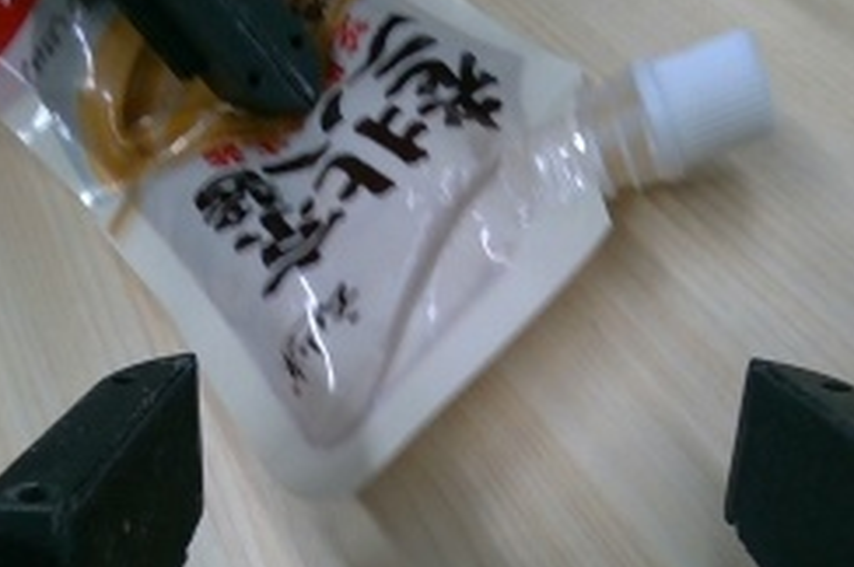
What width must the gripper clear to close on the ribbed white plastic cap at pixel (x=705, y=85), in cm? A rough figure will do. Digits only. 2
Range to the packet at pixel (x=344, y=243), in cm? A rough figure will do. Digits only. 13
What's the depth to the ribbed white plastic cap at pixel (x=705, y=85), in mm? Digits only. 121
